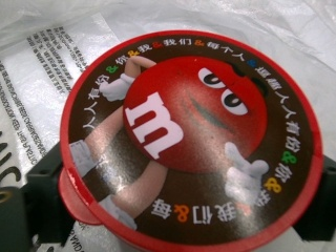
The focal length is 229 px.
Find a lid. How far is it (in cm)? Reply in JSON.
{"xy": [189, 138], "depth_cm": 5.0}
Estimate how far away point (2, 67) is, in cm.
16.0
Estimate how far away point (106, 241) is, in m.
0.105
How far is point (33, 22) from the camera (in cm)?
16.0
